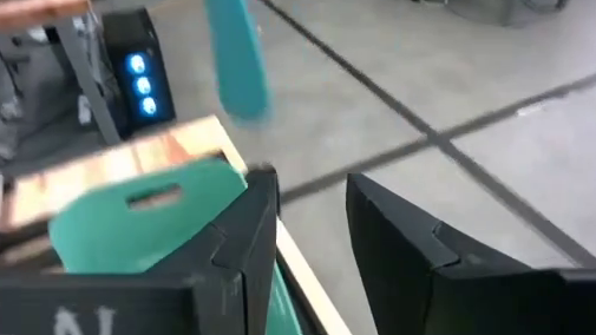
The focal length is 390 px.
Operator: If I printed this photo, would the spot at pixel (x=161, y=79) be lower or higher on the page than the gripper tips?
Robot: Higher
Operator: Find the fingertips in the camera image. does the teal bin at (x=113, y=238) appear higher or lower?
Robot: Lower
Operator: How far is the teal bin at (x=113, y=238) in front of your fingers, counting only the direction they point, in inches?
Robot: Approximately 9.8 in
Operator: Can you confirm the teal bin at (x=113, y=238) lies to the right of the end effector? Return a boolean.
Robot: False
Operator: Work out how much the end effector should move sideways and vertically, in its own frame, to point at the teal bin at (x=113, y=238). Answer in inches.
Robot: 7.6 in to the left, 7.8 in down
